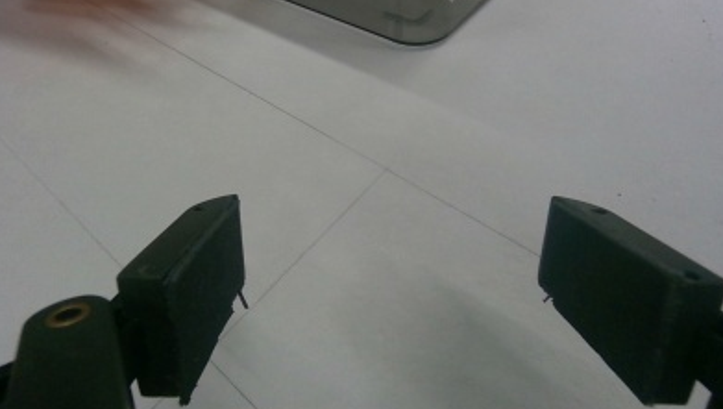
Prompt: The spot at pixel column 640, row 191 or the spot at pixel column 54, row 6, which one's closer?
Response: The spot at pixel column 640, row 191.

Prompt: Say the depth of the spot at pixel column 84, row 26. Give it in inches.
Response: 9.3 inches.

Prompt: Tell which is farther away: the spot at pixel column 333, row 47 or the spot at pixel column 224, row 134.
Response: The spot at pixel column 333, row 47.

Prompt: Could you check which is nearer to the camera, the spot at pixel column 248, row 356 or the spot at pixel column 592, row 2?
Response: The spot at pixel column 248, row 356.

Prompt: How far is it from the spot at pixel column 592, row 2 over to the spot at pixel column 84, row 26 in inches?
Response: 11.6 inches.

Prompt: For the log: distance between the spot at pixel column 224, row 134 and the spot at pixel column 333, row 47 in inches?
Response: 3.0 inches.

